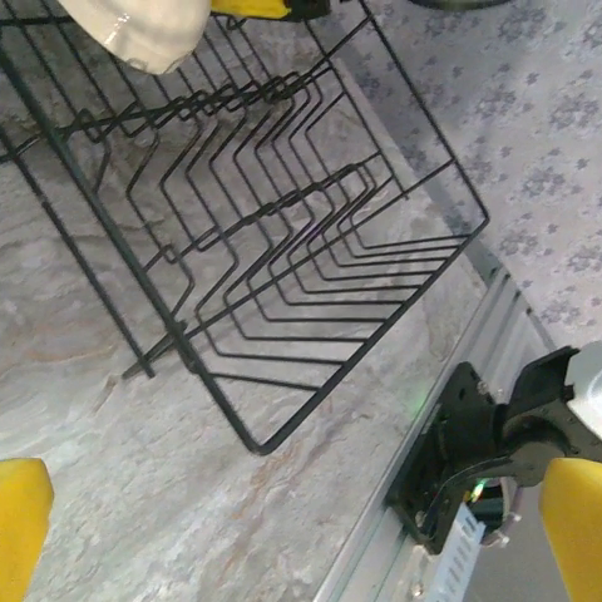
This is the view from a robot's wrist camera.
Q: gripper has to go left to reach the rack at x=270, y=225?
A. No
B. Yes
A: B
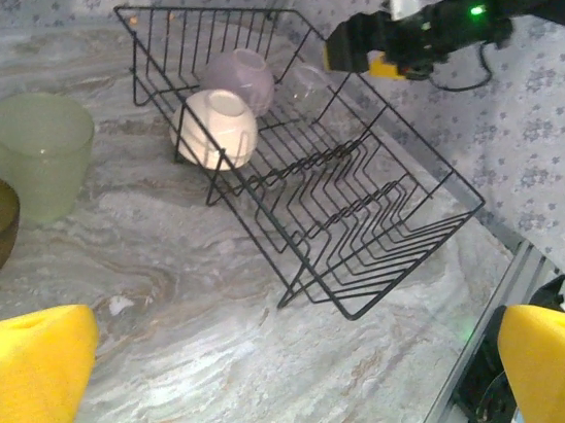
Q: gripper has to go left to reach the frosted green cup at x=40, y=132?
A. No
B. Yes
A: B
